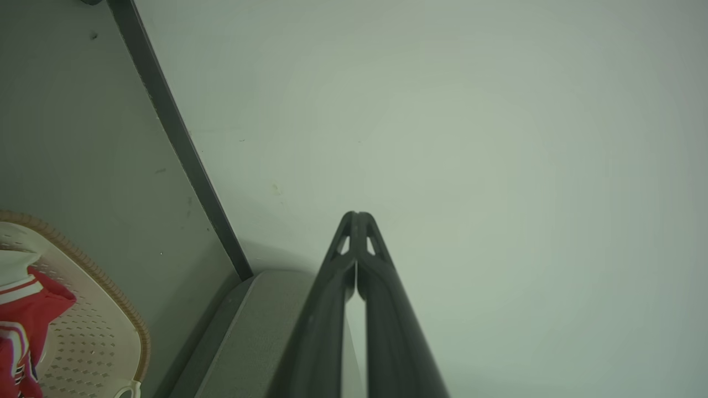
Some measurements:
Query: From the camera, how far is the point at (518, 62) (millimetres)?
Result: 443 mm
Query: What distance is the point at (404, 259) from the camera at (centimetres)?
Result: 72.4 cm
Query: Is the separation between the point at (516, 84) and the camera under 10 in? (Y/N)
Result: N
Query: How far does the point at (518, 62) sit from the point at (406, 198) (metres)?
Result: 0.324 m
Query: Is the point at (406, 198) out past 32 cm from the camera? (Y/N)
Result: Y
